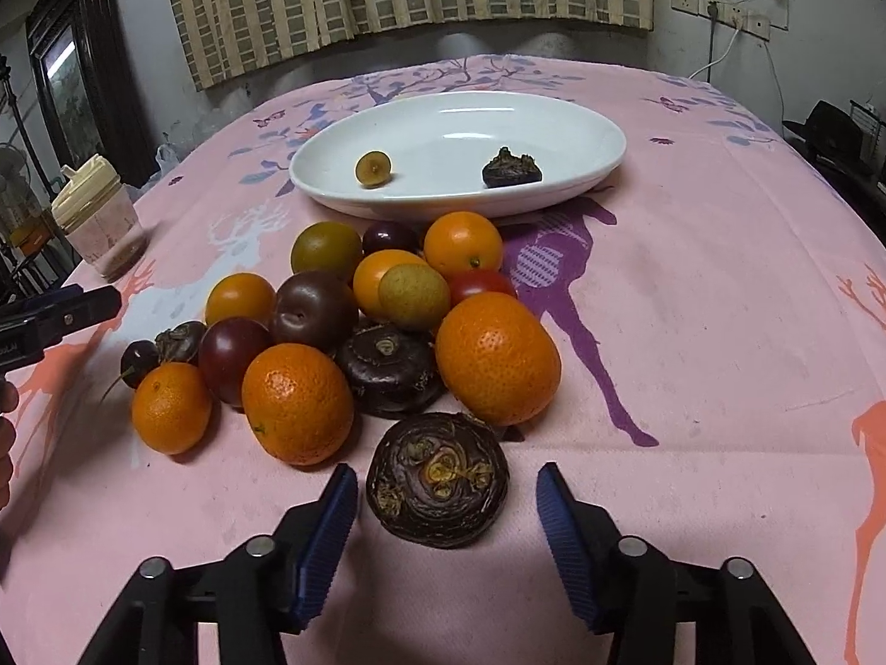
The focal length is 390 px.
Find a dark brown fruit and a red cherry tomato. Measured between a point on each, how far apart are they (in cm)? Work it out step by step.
Dark brown fruit: pixel (437, 485), depth ≈ 10.8 cm
Red cherry tomato: pixel (468, 283), depth ≈ 15.3 cm
Offset in the image plane ≈ 6.9 cm
Depth offset = 15.3 - 10.8 = 4.5 cm
Distance = sqrt(offset in the image plane^2 + depth offset^2) = sqrt(6.9^2 + 4.5^2) = 8.2 cm
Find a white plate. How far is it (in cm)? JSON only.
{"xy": [437, 141], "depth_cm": 30.4}
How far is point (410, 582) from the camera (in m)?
0.109
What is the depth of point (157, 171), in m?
0.958
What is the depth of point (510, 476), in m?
0.127
